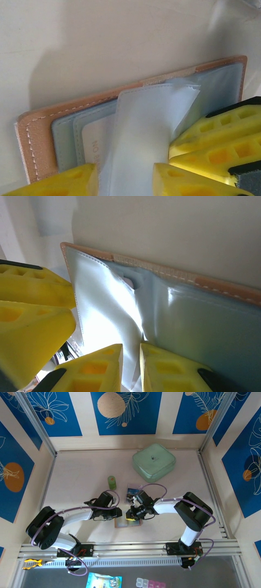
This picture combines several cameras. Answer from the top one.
Prompt: Gripper-to-credit cards near (89, 147) alignment offset, please. Use mm. Leave out the unit. Use signs: + is left and down.
Response: (+16, -7)

Prompt: How far ahead along the tool axis is the credit cards near (89, 147) from the TCP (mm)? Leave out the unit.
Response: 8

